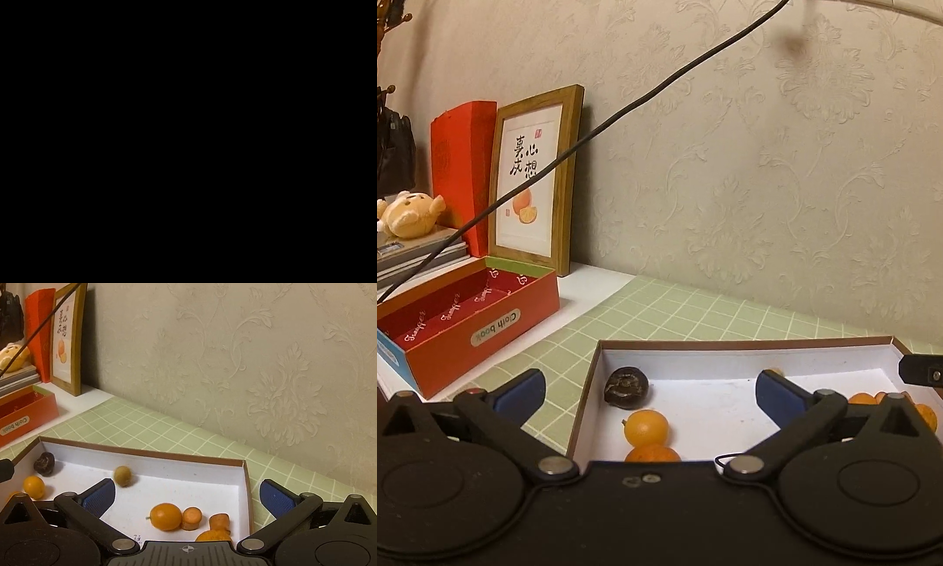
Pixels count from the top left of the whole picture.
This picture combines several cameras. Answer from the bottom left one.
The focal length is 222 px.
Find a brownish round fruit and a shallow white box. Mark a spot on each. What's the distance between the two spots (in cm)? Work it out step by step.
Brownish round fruit: pixel (123, 475), depth ≈ 27.9 cm
Shallow white box: pixel (159, 454), depth ≈ 28.6 cm
Difference across the image ≈ 5.6 cm
Depth difference = 28.6 − 27.9 = 0.7 cm
Straight-line distance = √(difference across the image² + depth difference²) = √(5.6² + 0.7²) = 5.6 cm
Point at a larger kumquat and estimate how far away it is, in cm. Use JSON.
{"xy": [165, 516], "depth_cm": 21.6}
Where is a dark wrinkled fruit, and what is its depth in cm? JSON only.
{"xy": [44, 463], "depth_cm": 28.5}
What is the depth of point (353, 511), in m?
0.070
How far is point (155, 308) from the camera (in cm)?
40.5
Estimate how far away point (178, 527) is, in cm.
23.1
